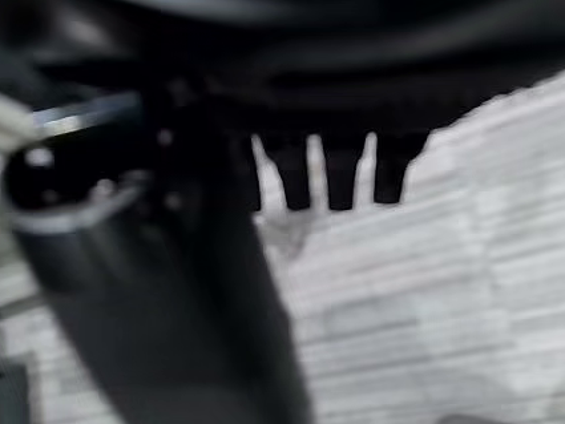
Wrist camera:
more remote of point <471, 344> and point <154, 400>: Point <471, 344>
point <104, 237> or point <309, 351> in front: Point <104, 237>
estimated depth of point <134, 230>: 71 millimeters
point <186, 279> vs point <557, 297> nearer: Point <186, 279>
